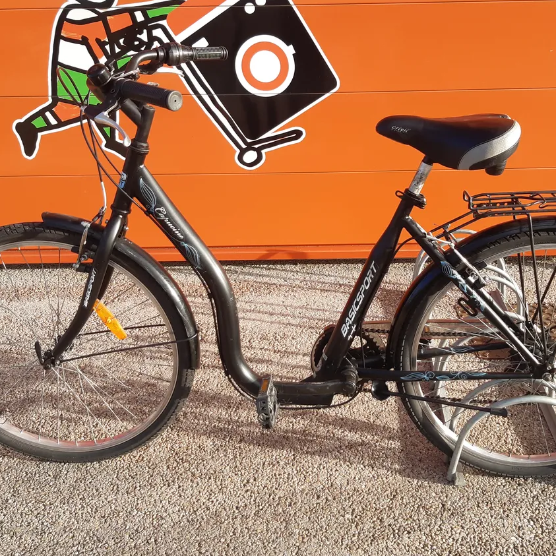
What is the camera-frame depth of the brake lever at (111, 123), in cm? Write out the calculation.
Edge pixels: (95, 116), (130, 144)
True span parallel to the image plane ≈ 7.3 cm
Span in pixels = √((130 - 95)² + (144 - 116)²) = 45 px
Focal length ≈ 630 px
Distance from the camera = focal length · true span / span in pixels = 630 · 7.3 / 45 = 102.2 cm
